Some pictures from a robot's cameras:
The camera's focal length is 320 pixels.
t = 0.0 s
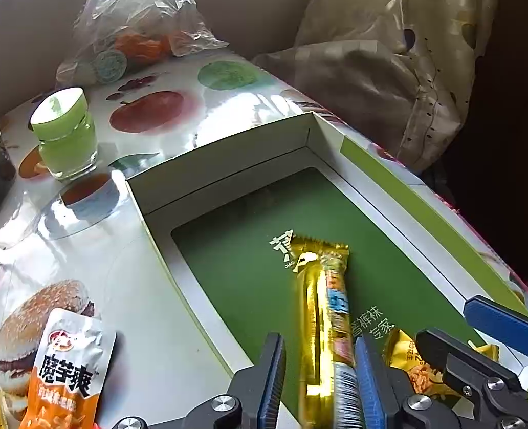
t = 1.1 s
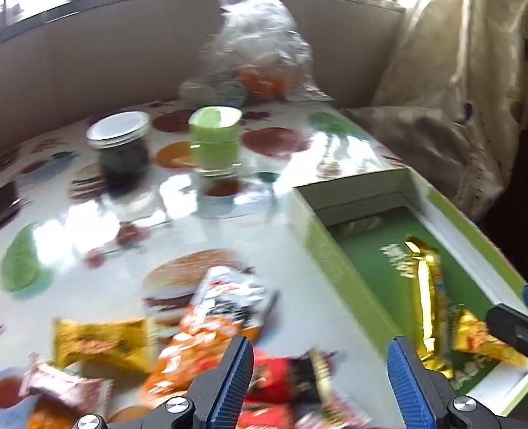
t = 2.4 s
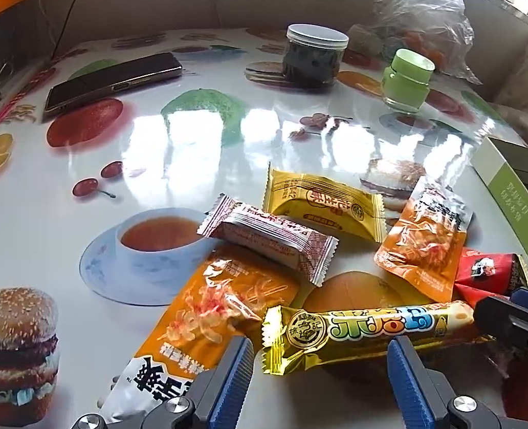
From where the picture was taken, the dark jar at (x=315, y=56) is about 31.5 cm away.
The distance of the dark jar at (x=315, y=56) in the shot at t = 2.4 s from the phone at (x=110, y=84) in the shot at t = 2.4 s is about 22.3 cm.
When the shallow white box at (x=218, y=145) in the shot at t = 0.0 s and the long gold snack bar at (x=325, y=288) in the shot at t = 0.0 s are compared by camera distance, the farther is the shallow white box.
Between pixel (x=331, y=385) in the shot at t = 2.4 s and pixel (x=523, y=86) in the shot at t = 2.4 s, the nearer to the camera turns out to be pixel (x=331, y=385) in the shot at t = 2.4 s.
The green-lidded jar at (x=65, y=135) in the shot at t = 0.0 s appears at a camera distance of 21.4 cm.
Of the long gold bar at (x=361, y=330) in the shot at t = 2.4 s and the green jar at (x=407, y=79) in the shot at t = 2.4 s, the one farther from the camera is the green jar.
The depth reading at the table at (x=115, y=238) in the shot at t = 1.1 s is 27.2 cm.
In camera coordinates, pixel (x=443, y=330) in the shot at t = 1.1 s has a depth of 18.3 cm.
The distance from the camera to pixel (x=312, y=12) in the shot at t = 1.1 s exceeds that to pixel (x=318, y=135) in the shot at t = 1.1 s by 12.7 cm.
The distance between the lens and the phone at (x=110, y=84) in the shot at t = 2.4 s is 29.5 cm.
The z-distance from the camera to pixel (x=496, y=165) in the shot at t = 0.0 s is 69.2 cm.
